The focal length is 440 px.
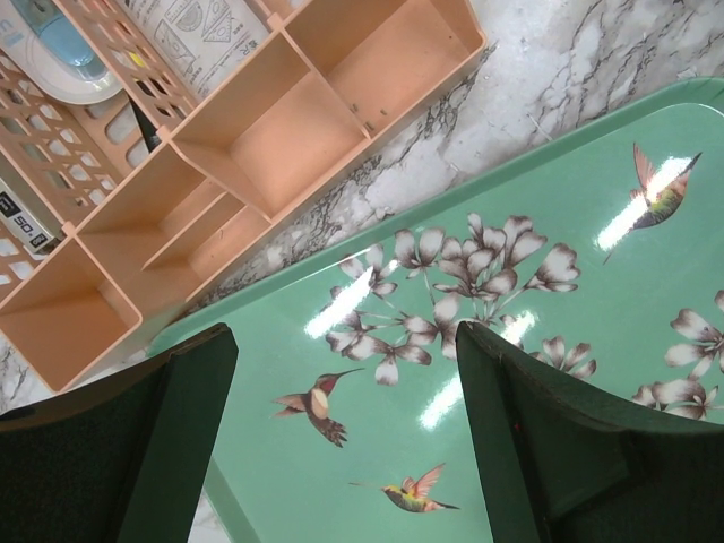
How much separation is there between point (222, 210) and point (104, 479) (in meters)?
0.225

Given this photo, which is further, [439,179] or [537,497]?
[439,179]

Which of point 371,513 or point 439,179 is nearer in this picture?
point 439,179

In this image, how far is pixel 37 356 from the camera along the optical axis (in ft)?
0.893

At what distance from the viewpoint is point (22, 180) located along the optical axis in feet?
0.992

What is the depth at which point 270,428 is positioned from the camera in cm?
34.5

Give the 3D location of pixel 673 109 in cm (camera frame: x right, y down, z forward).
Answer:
(18.7, -10.2, 26.6)

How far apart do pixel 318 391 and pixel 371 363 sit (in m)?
0.047

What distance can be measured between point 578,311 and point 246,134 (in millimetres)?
248

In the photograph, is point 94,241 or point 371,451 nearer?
point 94,241

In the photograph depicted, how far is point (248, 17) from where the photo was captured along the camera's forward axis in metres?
0.281

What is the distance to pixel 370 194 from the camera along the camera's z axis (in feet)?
1.004

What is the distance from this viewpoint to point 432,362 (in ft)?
1.034

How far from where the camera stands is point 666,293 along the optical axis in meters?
0.285

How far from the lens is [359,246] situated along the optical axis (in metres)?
0.306

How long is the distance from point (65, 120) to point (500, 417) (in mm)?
351

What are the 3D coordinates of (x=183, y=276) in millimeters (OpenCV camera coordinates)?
(-127, -1, 307)

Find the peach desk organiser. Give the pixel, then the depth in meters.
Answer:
(283, 136), 0.282 meters
